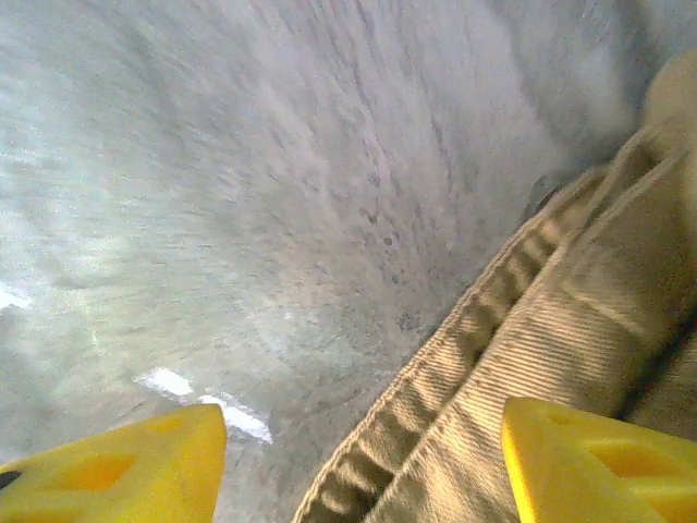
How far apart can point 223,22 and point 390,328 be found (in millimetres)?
89

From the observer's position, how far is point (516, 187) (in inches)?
5.10

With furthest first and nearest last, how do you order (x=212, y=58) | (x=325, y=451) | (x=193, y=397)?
(x=325, y=451) → (x=193, y=397) → (x=212, y=58)

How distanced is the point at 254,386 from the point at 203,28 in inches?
3.43

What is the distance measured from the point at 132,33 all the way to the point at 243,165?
0.033 meters

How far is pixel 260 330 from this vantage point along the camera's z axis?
11.2 cm

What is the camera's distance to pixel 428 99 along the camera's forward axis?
11.0cm

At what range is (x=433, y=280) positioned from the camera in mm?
129

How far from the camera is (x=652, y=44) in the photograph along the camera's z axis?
0.434 feet

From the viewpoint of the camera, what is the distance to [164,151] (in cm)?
9.1

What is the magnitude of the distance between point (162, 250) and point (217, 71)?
0.134 ft

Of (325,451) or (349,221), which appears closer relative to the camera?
(349,221)

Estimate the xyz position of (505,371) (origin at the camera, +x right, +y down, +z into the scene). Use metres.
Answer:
(0.045, 0.033, 0.127)

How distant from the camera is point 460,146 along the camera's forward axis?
11.8cm

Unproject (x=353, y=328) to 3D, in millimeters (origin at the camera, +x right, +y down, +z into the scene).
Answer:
(0, 19, 123)

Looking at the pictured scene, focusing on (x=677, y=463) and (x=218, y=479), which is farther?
(x=218, y=479)

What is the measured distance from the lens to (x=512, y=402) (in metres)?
0.088
